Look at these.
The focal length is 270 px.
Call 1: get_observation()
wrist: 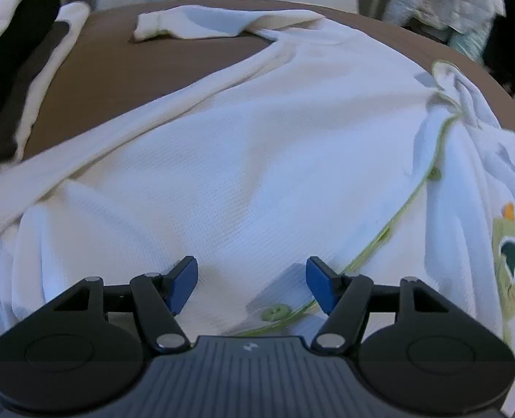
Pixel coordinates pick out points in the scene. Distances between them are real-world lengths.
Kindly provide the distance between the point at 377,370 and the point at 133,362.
The direct distance between the point at 377,370 and the point at 133,362 works out to 5.6 centimetres.
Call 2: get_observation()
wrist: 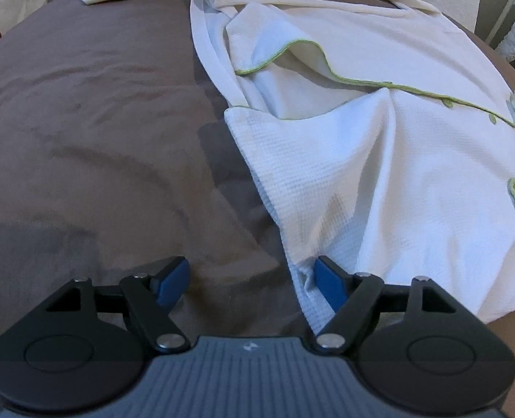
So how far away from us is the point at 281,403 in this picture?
The point at 281,403 sits 4.4 centimetres from the camera.
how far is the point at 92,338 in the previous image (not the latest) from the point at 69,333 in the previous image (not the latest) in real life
Straight-line distance, the point at 69,333 in the previous image (not the latest) to the point at 92,338 in the previous image (not the latest): 0.8 centimetres.
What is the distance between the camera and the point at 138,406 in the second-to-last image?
From where the picture was taken, the point at 138,406 in the second-to-last image is about 4.0 centimetres away.
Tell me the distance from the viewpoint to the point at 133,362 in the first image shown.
Relative to the camera, the point at 133,362 in the first image shown sits at a depth of 5.1 centimetres.
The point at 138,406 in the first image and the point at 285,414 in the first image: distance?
The real-world distance between the point at 138,406 in the first image and the point at 285,414 in the first image is approximately 2.9 centimetres.
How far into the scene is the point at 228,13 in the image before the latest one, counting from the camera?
As far as I can tell, the point at 228,13 in the image before the latest one is 30.4 centimetres from the camera.
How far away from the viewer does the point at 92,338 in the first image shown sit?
The point at 92,338 in the first image shown sits 5.6 centimetres from the camera.
